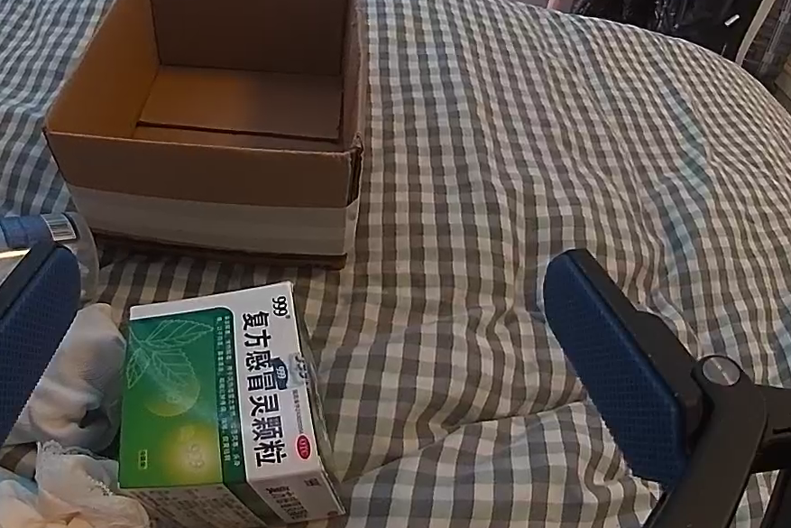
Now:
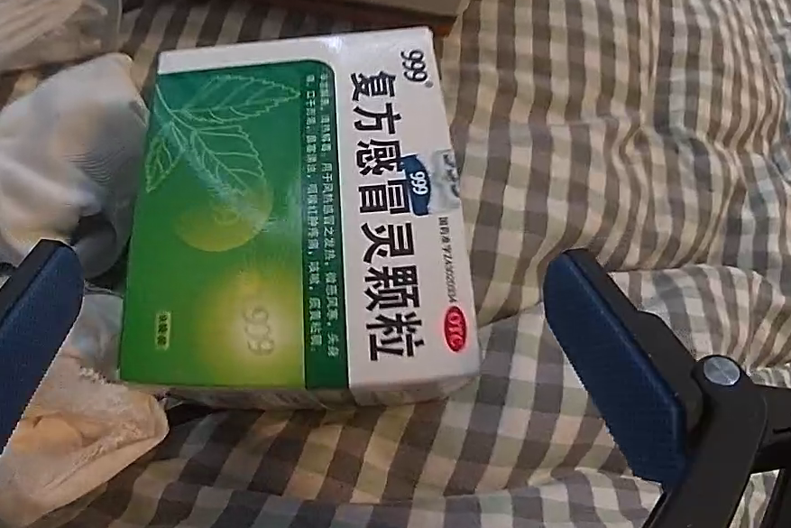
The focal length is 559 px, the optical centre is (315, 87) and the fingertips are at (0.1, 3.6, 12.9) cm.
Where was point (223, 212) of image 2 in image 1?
[172, 396]
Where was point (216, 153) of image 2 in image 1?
[167, 364]
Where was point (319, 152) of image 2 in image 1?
[225, 360]
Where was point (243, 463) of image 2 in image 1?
out of view
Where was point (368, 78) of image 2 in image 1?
[252, 316]
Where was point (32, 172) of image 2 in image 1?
[53, 383]
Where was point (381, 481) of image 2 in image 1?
out of view
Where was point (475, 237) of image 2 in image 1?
[360, 409]
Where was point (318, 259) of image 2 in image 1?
[226, 416]
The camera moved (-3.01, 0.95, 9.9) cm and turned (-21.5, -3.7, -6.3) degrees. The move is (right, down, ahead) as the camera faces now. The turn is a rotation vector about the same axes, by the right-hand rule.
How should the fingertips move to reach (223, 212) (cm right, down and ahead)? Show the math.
Match in image 1: (172, 396)
Lens distortion: too large to triangulate
Depth ≈ 12.0 cm
Right of the camera = (x − centre x) × depth ÷ focal length = (223 − 315) × 12.0 ÷ 559 = -2.0 cm
Down from the camera = (y − centre y) × depth ÷ focal length = (212 − 87) × 12.0 ÷ 559 = 2.7 cm
Offset = (right, down, depth) − fingertips = (-2.0, 2.7, 12.0) − (0.1, 3.6, 12.9) = (-2.1, -0.9, -0.9) cm
Between the fingers? maybe
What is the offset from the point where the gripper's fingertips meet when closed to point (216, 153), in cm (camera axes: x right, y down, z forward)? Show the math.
Match in image 1: (167, 364)
Lens distortion: too large to triangulate
Depth ≈ 13.0 cm
Right of the camera = (x − centre x) × depth ÷ focal length = (216 − 315) × 13.0 ÷ 559 = -2.3 cm
Down from the camera = (y − centre y) × depth ÷ focal length = (153 − 87) × 13.0 ÷ 559 = 1.5 cm
Offset = (right, down, depth) − fingertips = (-2.3, 1.5, 13.0) − (0.1, 3.6, 12.9) = (-2.4, -2.1, 0.1) cm
Between the fingers? no
